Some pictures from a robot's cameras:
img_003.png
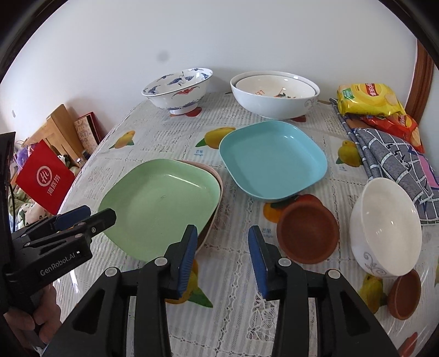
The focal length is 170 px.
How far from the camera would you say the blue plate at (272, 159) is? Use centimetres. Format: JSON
{"value_cm": 24.9}
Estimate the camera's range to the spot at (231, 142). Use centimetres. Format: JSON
{"value_cm": 26.2}
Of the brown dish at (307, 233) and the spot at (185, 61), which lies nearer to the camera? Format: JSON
{"value": "brown dish at (307, 233)"}
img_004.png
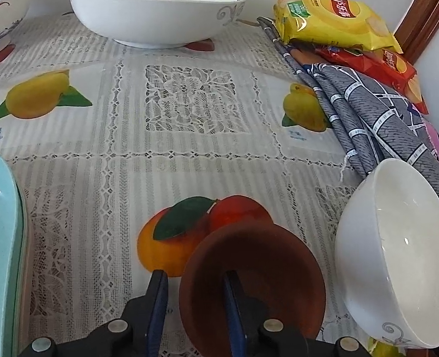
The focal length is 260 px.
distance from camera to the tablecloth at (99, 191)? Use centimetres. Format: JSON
{"value_cm": 13.7}
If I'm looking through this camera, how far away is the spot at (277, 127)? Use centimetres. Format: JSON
{"value_cm": 21.3}
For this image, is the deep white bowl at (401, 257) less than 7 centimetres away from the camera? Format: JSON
{"value": false}
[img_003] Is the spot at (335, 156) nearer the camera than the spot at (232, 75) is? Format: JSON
{"value": true}
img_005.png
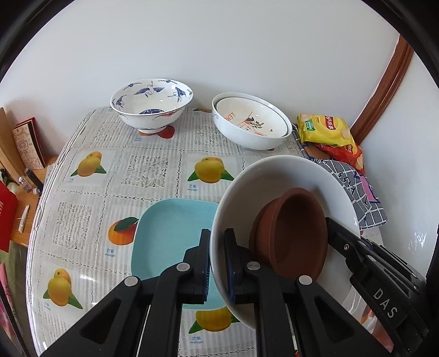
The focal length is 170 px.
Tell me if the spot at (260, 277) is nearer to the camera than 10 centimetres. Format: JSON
{"value": true}
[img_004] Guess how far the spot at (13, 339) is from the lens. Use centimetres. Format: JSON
{"value_cm": 5.5}
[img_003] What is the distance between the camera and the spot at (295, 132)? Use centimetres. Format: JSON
{"value_cm": 25.2}
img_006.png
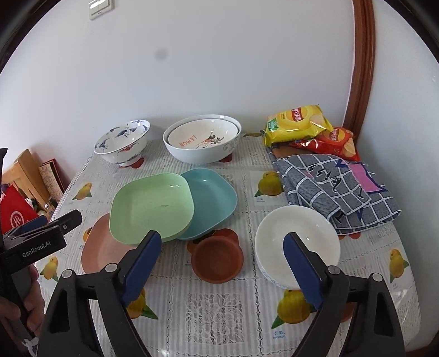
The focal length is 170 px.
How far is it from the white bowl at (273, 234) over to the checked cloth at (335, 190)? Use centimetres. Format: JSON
{"value_cm": 17.9}
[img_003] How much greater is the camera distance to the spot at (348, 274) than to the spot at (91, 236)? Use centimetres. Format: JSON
{"value_cm": 2.7}
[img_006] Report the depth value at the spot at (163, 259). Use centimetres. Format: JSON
{"value_cm": 24.5}
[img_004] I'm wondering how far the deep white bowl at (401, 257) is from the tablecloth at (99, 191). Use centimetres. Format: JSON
{"value_cm": 22.1}
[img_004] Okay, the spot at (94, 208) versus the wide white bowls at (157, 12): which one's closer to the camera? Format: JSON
{"value": "spot at (94, 208)"}
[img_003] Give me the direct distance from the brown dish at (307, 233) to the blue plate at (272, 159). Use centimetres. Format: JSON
{"value_cm": 12.6}
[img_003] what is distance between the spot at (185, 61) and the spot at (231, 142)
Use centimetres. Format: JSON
{"value_cm": 34.2}
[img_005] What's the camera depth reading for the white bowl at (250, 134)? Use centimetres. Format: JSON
{"value_cm": 30.1}
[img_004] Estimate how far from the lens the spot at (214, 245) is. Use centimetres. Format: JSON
{"value_cm": 11.0}
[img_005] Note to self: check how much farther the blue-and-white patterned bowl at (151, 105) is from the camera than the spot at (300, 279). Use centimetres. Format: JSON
{"value_cm": 29.5}
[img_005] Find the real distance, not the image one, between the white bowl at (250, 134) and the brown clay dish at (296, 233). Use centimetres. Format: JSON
{"value_cm": 23.0}
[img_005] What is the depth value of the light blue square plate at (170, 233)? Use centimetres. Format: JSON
{"value_cm": 22.8}
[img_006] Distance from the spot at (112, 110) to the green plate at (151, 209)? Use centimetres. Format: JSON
{"value_cm": 41.6}
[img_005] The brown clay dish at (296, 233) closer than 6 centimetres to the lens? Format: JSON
{"value": false}
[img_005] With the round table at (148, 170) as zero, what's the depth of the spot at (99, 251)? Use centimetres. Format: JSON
{"value_cm": -9.2}
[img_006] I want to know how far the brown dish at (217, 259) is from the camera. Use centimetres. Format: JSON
{"value_cm": 22.9}
